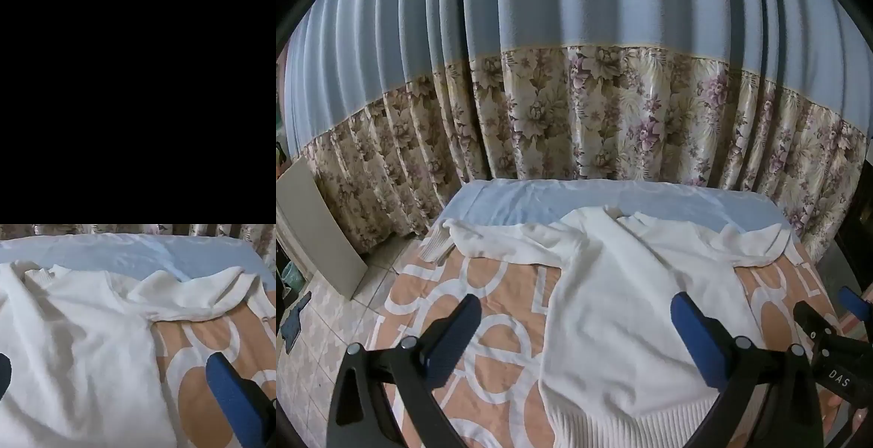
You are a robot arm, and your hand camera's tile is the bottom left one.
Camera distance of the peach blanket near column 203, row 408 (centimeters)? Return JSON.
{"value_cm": 31.2}

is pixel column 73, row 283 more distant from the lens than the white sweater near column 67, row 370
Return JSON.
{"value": true}

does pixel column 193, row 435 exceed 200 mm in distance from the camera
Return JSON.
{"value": true}

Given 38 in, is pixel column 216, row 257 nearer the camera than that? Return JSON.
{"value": true}

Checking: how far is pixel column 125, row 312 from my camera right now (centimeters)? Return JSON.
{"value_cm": 39.7}

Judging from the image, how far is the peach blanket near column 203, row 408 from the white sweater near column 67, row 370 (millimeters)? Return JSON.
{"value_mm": 199}

